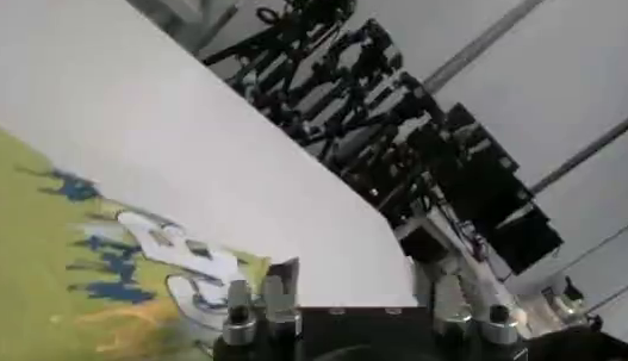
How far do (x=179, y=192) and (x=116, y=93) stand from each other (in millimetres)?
112

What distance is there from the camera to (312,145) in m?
1.630

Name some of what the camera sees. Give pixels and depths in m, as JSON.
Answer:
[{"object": "printed shirt", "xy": [33, 273], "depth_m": 0.201}]

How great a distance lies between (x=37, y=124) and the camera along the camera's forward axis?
0.268 meters

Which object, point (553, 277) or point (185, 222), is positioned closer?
point (185, 222)

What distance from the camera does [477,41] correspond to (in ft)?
6.115

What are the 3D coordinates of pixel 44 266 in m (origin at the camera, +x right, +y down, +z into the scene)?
(-0.137, 0.044, 0.207)

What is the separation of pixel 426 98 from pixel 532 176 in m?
1.413

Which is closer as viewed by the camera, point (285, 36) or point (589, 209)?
point (285, 36)

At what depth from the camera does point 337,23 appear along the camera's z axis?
1073 millimetres

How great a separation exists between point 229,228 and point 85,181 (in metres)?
0.132

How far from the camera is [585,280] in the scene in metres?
2.850

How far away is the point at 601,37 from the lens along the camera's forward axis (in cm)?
195.4

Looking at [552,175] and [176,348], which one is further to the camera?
[552,175]

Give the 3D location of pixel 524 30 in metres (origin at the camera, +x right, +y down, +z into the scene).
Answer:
(1.040, -0.741, 1.868)

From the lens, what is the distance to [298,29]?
3.796ft

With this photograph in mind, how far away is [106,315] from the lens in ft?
0.706

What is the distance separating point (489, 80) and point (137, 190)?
2.070 m
